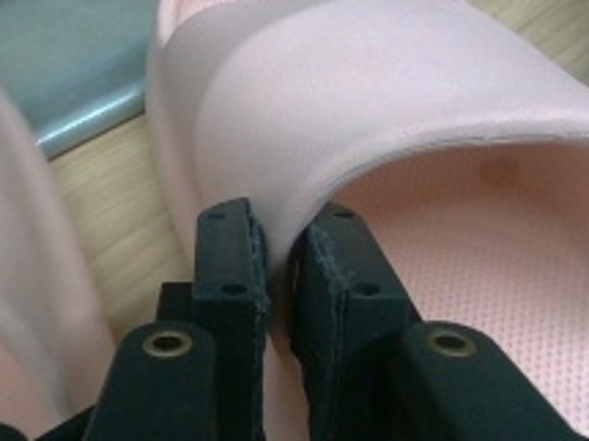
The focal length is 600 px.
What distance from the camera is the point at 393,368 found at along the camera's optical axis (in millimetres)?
76

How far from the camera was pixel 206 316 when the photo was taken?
0.077 m

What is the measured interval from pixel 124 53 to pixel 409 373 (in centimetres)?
17.6

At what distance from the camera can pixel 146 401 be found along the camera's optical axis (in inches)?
2.39

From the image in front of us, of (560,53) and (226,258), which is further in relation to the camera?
(560,53)

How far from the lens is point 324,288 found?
0.274 ft

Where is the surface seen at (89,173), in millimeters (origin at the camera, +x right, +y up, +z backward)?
(-66, 15, -185)

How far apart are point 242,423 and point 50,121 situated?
0.475ft

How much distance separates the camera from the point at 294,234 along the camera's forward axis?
0.099 metres

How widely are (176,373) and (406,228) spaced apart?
0.364 ft

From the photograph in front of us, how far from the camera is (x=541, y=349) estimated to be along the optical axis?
144 millimetres

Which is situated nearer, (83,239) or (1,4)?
(83,239)

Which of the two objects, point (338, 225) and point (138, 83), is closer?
point (338, 225)

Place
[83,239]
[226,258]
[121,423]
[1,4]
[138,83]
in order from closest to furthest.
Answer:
1. [121,423]
2. [226,258]
3. [83,239]
4. [138,83]
5. [1,4]

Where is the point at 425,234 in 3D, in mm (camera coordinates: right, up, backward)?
(35, -4, -166)

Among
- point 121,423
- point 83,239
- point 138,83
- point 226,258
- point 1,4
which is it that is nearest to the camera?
point 121,423

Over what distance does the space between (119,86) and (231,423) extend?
149 millimetres

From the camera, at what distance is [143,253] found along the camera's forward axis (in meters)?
0.173

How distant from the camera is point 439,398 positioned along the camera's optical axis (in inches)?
2.54

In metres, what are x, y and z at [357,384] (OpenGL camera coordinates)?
(0.008, -0.022, -0.080)

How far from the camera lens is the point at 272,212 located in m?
0.101

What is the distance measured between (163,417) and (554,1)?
23.2 centimetres

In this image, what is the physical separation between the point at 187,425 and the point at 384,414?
32 millimetres
